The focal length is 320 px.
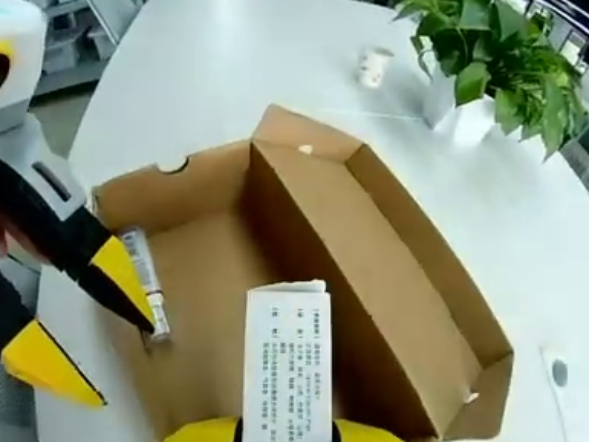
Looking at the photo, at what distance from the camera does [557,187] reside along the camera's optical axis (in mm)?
589

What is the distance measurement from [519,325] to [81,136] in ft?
2.19

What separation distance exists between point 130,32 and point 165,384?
88.5 cm

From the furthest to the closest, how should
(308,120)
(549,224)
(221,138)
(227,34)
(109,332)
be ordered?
1. (227,34)
2. (549,224)
3. (221,138)
4. (308,120)
5. (109,332)

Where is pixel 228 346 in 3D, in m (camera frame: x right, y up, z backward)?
(-0.057, -0.107, -0.258)

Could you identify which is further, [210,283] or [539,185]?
[539,185]

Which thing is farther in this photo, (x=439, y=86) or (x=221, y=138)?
(x=439, y=86)

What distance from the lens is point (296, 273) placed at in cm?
29.0

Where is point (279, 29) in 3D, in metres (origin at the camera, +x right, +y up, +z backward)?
(-0.038, 0.534, -0.784)

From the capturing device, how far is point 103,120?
434mm

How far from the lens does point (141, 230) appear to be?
29.1 cm

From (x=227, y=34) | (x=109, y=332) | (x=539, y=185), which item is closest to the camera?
(x=109, y=332)

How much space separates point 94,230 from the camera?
0.13 metres

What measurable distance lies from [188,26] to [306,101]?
49.5 centimetres

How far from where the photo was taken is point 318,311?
3.93 inches

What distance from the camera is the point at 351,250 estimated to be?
25.7 cm

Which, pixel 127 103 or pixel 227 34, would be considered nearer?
pixel 127 103

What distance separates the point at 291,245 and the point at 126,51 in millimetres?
667

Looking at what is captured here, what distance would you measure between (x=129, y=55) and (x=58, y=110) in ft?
5.53

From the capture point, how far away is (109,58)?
185.6 cm

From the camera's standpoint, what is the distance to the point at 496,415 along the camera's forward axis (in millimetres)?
157

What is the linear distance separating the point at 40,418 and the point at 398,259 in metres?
0.37

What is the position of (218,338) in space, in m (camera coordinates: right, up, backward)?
(-0.066, -0.101, -0.261)
